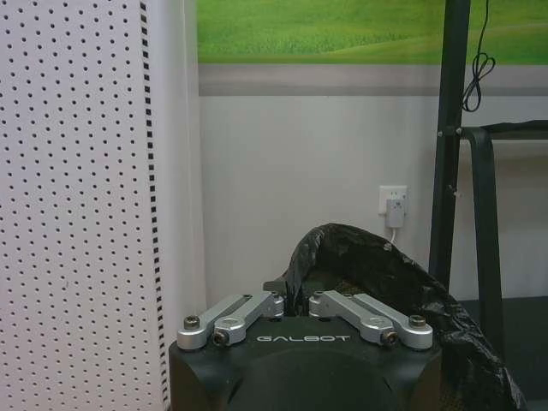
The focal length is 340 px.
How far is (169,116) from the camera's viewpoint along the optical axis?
0.44 m

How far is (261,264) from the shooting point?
1.01 metres

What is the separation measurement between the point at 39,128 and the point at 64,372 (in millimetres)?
331

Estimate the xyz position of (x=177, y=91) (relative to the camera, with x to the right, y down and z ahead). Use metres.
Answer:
(-0.139, -0.170, 0.474)

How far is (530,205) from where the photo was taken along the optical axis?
3.380 ft

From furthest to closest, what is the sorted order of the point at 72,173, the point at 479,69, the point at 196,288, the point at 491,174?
the point at 479,69 > the point at 491,174 > the point at 196,288 > the point at 72,173

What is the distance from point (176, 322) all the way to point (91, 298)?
0.391ft

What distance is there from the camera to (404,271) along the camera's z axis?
32.4cm

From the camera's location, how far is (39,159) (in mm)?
420

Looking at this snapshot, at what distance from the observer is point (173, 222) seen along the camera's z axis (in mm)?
471

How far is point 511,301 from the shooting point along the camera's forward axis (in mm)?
1006

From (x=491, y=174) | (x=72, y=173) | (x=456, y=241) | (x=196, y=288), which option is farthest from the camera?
(x=456, y=241)

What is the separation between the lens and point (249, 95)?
36.59 inches

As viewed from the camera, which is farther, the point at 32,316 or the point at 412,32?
the point at 412,32

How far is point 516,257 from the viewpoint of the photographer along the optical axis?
105.4 centimetres

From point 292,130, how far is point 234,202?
263mm

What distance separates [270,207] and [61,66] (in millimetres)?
649

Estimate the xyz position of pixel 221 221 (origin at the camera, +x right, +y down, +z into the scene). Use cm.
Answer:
(-15.9, 2.9, 98.1)

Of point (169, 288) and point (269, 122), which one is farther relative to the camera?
point (269, 122)

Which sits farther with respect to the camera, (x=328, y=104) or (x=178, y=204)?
(x=328, y=104)

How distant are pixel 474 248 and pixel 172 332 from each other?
3.098 ft

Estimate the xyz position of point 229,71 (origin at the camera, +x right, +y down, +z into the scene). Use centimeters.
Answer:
(-12.8, -38.2, 91.6)

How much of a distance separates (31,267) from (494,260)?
2.753 ft
